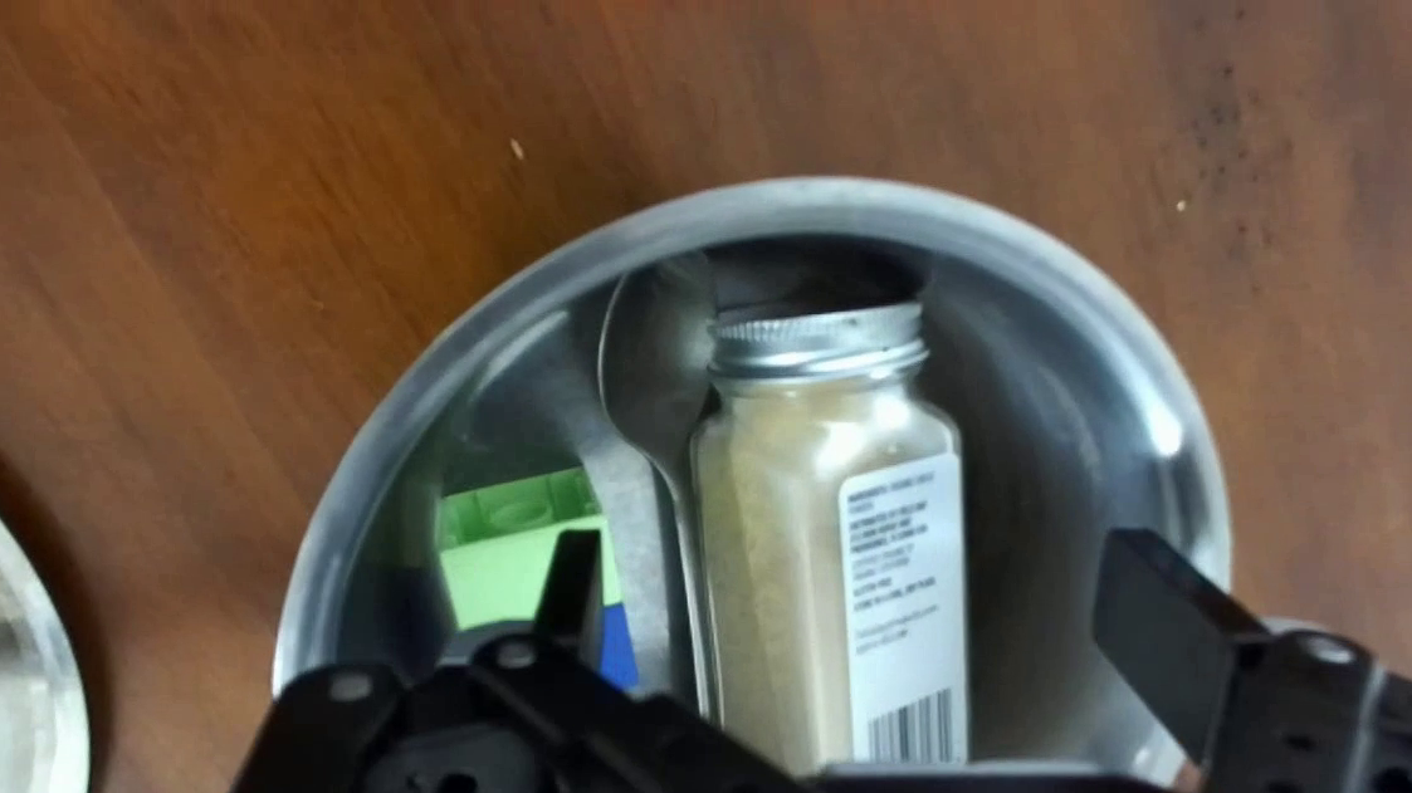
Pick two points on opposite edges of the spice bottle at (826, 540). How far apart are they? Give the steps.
Actual span: about 5.0 cm
Opposite edges: (704, 550), (962, 530)
Span in pixels = sqrt((962 - 704)^2 + (550 - 530)^2) = 259 px
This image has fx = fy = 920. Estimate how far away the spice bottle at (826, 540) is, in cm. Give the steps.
Depth = focal length * actual span / span in pixels = 920 * 5.0 / 259 = 17.8 cm
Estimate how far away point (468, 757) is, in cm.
11.3
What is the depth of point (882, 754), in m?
0.180
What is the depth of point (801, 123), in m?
0.203
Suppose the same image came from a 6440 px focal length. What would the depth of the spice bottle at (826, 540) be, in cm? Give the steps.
Depth = focal length * actual span / span in pixels = 6440 * 5.0 / 259 = 124.3 cm
